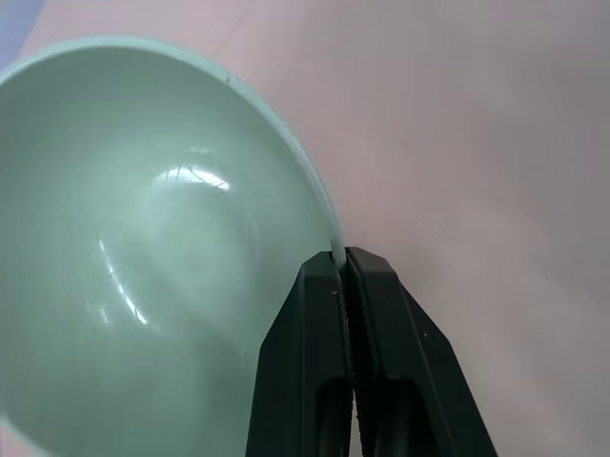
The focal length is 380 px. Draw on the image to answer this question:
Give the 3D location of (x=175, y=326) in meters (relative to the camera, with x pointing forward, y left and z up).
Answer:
(0.145, 0.050, -0.037)

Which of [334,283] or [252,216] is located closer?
[334,283]

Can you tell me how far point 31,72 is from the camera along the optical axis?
0.276 ft

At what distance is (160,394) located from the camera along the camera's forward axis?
0.136 m

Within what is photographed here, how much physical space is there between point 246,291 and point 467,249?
0.286ft

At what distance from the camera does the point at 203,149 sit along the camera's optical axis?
12.3 cm

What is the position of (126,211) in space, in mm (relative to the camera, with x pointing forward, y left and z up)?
(142, 68, 7)

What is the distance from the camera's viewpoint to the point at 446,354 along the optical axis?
0.064 meters

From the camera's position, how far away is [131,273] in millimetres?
148

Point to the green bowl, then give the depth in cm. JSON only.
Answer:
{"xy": [142, 248], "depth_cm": 14.5}

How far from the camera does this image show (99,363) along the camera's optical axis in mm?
140

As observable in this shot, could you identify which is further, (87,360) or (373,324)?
(87,360)

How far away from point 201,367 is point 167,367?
0.047 ft

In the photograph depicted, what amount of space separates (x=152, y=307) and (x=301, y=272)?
9.4cm

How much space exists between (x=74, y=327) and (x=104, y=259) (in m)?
0.028

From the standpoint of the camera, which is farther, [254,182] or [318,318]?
[254,182]

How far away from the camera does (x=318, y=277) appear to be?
0.075 metres

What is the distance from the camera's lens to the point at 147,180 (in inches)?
5.34
